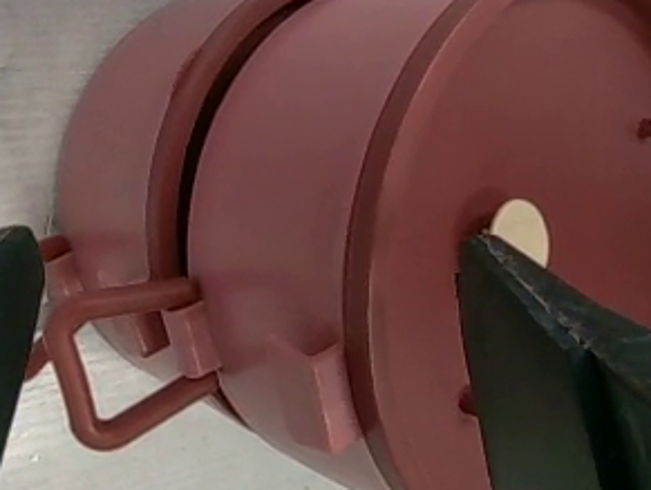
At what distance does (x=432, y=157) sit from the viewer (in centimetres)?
17.8

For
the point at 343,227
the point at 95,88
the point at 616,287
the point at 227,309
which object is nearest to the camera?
the point at 343,227

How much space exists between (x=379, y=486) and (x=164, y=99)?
102 millimetres

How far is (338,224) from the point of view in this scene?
16.6 centimetres

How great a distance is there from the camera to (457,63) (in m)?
0.171

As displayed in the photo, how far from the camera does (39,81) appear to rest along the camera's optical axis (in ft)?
0.863

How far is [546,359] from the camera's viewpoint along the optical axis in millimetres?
103

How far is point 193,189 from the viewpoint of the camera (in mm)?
205

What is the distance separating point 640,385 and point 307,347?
3.76 inches

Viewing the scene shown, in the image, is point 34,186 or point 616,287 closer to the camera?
point 616,287

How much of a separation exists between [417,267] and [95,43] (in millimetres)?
147

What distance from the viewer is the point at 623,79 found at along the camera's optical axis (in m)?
0.222

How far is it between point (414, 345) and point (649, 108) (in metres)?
0.100

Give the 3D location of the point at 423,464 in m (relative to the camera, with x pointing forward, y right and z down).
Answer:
(0.183, 0.020, 0.043)

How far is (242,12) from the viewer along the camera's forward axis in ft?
0.682

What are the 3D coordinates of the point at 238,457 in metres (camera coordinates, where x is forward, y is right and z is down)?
(0.328, -0.032, 0.077)

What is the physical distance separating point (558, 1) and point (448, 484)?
0.110 m

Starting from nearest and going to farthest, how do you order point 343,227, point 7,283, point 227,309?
point 7,283 → point 343,227 → point 227,309

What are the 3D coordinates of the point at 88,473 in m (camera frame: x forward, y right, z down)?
(0.292, -0.078, 0.074)

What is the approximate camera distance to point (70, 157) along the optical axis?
260 millimetres

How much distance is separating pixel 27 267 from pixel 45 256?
0.120 m

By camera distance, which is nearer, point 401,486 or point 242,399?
point 401,486
